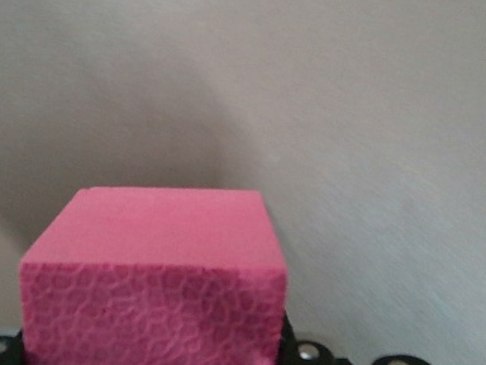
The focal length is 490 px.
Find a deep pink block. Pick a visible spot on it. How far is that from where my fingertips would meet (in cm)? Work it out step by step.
Where the fingertips would meet: at (165, 320), depth ~ 16.4 cm
Deep pink block: at (155, 287), depth ~ 10.6 cm
Forward = object depth - fingertip depth = 10.6 - 16.4 = -5.8 cm
Right of the fingertips ~ 0.1 cm
Down from the fingertips ~ -2.9 cm
Straight-line distance = sqrt(forward**2 + right**2 + down**2) = sqrt((-5.8)**2 + 0.1**2 + (-2.9)**2) = 6.5 cm
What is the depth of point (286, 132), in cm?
18.2
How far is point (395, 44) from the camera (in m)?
0.18
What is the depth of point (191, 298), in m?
0.11
